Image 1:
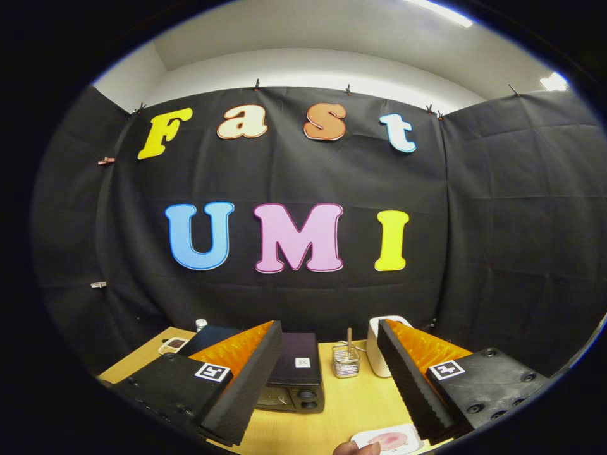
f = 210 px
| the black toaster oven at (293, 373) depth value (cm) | 30.8 |
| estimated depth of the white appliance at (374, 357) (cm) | 48.0 |
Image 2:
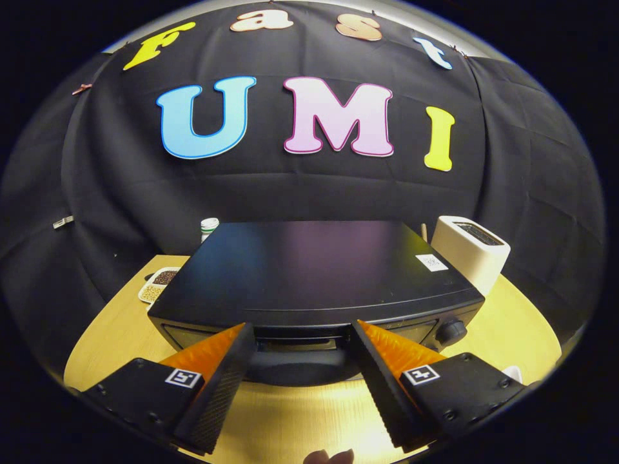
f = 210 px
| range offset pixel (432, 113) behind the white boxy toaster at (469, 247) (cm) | 21.1 |
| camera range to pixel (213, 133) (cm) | 53.5 |
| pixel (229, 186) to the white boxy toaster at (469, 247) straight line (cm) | 68.3 |
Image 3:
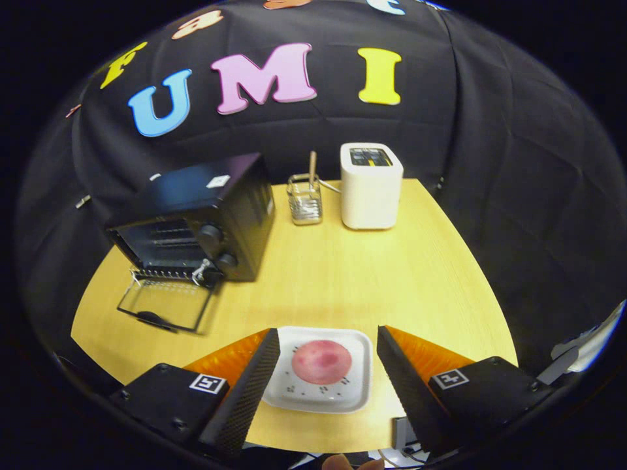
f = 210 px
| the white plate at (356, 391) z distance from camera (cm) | 20.2 |
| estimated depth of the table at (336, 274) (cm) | 38.0 |
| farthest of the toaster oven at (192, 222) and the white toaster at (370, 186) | white toaster |
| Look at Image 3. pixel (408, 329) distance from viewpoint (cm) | 26.7 |
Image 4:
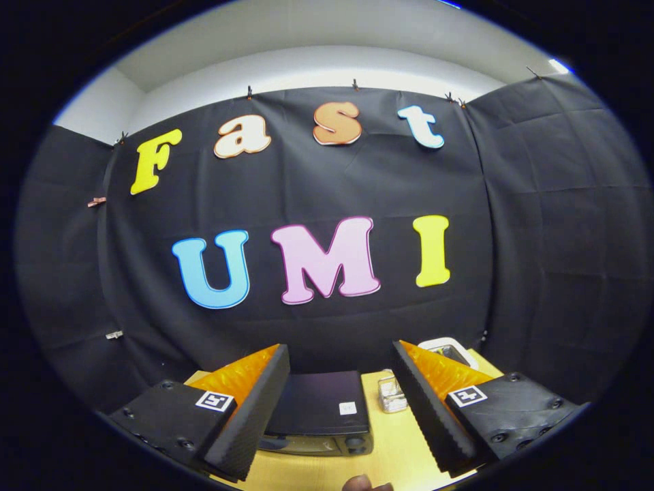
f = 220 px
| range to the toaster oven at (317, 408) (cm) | 31.1 |
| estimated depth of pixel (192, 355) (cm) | 77.8 |
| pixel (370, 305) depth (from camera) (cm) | 82.3 |
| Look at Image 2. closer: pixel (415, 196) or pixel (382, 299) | pixel (382, 299) |
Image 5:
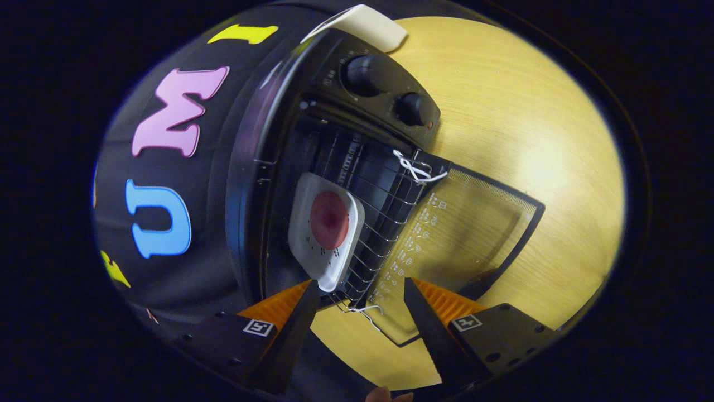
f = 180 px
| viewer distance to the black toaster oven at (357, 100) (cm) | 10.2 |
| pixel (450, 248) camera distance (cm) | 19.8 |
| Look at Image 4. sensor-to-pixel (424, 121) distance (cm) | 83.7 |
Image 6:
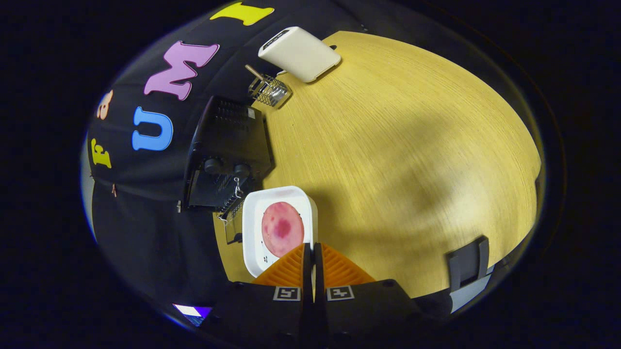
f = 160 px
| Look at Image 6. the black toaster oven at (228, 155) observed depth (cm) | 26.9 |
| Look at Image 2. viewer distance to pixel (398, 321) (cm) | 13.6 |
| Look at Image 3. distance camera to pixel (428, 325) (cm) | 26.4 |
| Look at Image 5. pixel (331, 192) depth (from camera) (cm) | 20.2 |
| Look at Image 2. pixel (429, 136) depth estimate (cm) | 61.5 |
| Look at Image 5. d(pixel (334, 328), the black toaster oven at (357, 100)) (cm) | 47.3 |
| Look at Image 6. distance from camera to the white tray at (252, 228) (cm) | 22.2 |
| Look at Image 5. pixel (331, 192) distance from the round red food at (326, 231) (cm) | 5.3 |
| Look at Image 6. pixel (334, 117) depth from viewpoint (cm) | 27.0 |
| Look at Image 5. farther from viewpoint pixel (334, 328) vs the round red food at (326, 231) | pixel (334, 328) |
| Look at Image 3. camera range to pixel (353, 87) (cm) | 55.9 |
